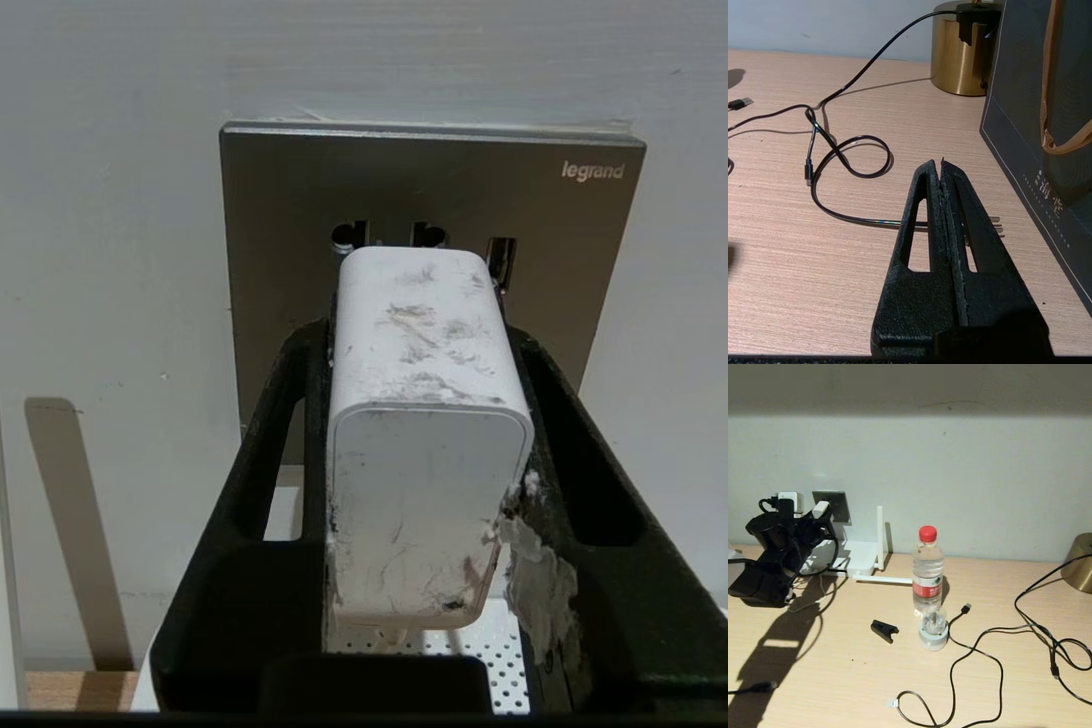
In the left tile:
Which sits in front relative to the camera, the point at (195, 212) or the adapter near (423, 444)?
The adapter near (423, 444)

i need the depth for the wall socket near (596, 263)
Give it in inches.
Around 5.6 inches

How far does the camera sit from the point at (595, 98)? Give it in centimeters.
Around 13.0 centimeters

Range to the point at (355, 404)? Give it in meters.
Around 0.086 meters

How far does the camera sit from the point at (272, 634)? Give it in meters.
Around 0.067 meters

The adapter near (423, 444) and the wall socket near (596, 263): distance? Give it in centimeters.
Around 7.6 centimeters

